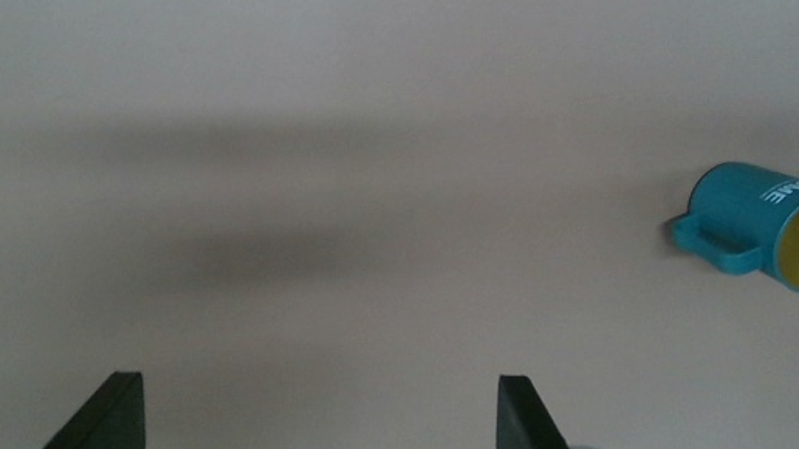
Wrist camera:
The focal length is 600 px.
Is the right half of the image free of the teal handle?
no

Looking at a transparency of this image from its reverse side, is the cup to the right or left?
left

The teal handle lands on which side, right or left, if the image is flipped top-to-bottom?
right

